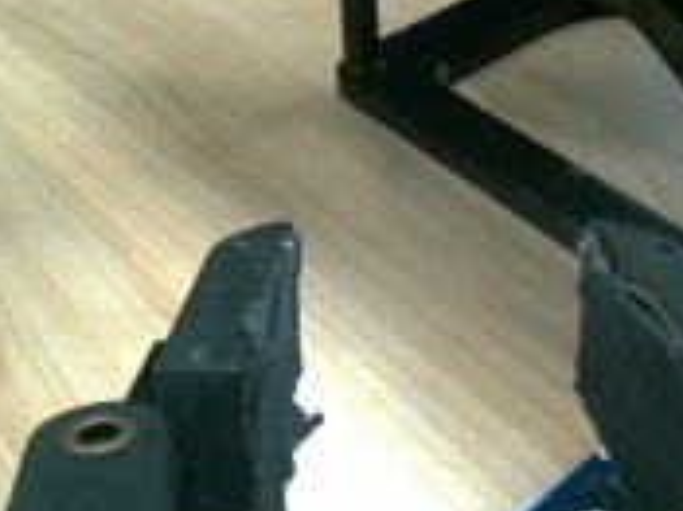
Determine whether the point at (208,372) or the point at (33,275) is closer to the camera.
the point at (208,372)
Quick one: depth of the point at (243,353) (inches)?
2.9 in
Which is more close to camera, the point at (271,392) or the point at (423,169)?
the point at (271,392)
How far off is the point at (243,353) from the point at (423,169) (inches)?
11.1 in
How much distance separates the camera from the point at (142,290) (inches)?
12.4 in
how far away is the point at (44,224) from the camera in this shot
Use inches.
13.5 in
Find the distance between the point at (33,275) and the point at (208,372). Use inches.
10.8 in
